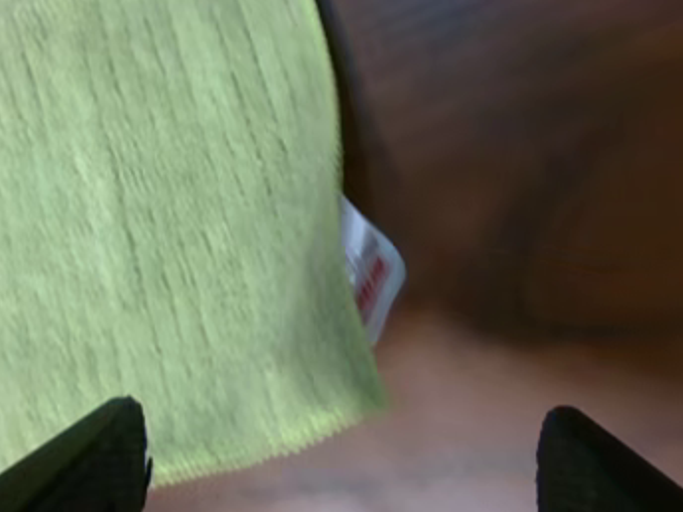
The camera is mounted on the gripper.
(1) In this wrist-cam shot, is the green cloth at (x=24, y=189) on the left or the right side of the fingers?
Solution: Left, no doubt.
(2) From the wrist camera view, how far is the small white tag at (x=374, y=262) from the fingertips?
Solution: 73 millimeters from the fingertips.
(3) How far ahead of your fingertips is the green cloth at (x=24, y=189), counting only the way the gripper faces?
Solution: Around 114 millimeters to go.
